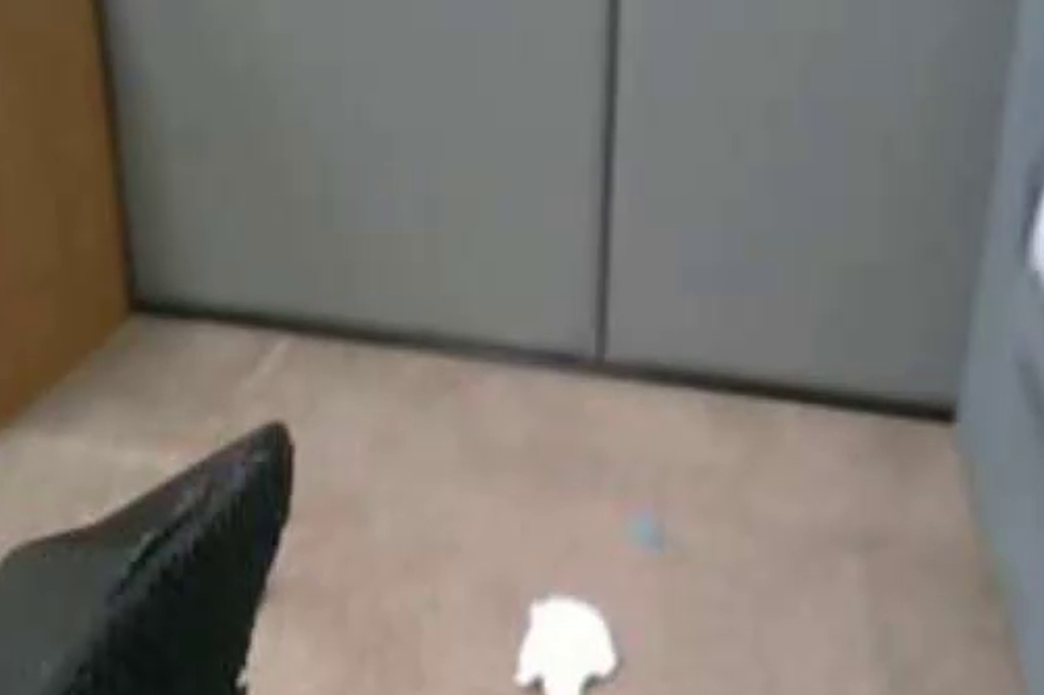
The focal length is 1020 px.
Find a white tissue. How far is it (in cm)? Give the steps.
Position in the image: (566, 654)
Endpoints: (521, 644), (616, 667)
Span in pixels = √((616 − 521)² + (667 − 644)²) = 98 px
Real span ≈ 7.4 cm
Depth = focal length × real span ÷ span in pixels = 1020 × 7.4 ÷ 98 = 77.0 cm
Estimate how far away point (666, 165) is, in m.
1.073
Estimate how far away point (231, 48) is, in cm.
109.9
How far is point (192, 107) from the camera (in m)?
1.130
